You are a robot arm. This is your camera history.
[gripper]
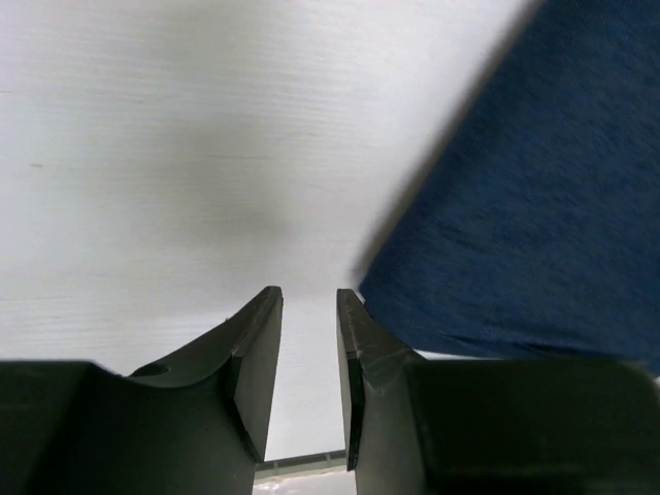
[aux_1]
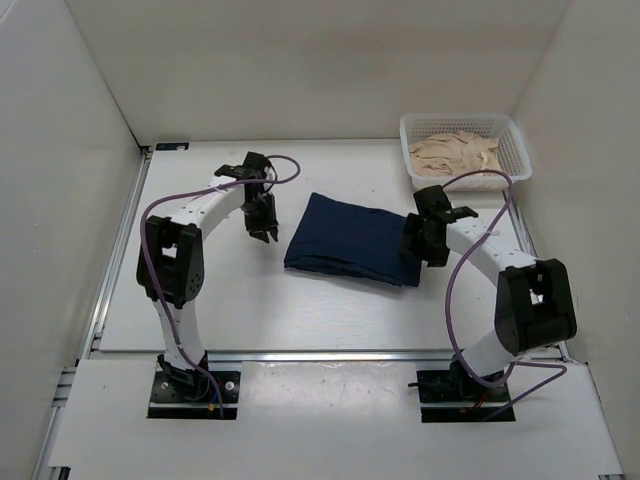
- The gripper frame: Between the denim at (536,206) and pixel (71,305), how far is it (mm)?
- 253 millimeters
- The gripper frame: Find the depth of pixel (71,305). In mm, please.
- 207 millimeters
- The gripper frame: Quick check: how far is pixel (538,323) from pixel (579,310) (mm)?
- 31 millimeters
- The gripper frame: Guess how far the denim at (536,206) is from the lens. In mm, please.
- 220 millimeters
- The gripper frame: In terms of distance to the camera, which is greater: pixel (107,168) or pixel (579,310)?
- pixel (579,310)
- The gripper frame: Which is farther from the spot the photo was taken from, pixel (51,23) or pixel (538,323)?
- pixel (538,323)
